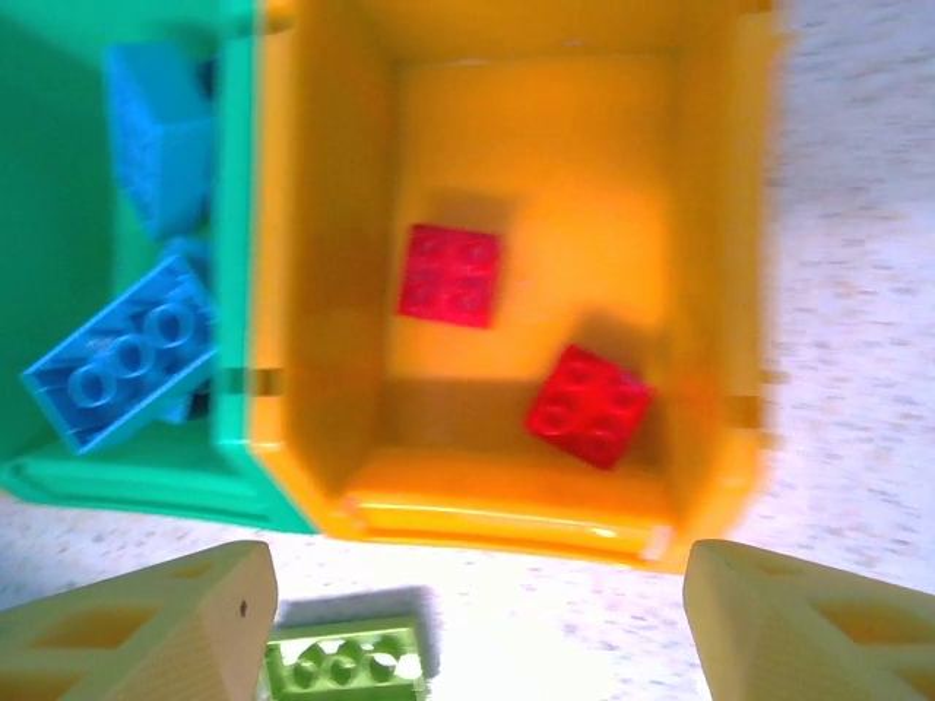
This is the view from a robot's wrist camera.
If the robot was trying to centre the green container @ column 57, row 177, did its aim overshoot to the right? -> Yes
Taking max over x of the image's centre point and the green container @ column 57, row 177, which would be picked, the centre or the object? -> The centre
